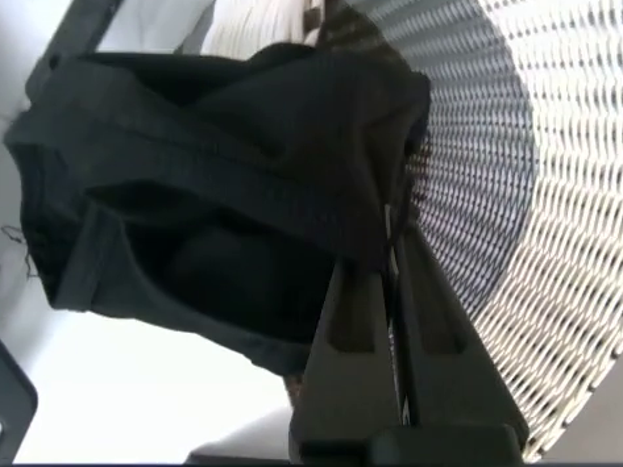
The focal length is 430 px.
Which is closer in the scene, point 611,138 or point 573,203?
point 611,138

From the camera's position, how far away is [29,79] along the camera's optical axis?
0.46 m

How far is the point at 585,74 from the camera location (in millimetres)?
316

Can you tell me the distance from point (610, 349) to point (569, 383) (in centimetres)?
5.1

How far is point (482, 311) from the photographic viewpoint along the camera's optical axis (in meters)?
0.48

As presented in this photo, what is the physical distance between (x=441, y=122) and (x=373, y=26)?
0.455ft

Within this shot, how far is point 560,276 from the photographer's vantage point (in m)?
0.41

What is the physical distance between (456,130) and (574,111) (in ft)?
0.51

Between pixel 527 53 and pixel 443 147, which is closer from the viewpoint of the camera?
pixel 527 53

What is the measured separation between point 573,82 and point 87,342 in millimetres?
630

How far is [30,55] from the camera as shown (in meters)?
0.46

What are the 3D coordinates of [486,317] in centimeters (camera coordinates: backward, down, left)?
(-47.6, 9.7, -20.2)

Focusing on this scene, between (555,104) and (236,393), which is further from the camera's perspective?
(236,393)

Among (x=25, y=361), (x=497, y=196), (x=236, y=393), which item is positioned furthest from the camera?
(x=236, y=393)

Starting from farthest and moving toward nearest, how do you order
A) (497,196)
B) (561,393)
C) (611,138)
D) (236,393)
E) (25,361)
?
(236,393), (25,361), (497,196), (561,393), (611,138)

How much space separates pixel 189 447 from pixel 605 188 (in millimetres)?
713

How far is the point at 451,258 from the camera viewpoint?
529 mm

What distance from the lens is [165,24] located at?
1.660 ft

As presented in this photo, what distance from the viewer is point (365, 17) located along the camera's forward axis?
1.473ft

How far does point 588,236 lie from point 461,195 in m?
0.16

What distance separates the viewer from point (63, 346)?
0.57 meters

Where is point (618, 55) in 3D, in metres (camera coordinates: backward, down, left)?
(-0.283, -0.126, -0.218)

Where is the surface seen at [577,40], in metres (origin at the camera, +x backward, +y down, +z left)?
(-0.298, -0.144, -0.197)
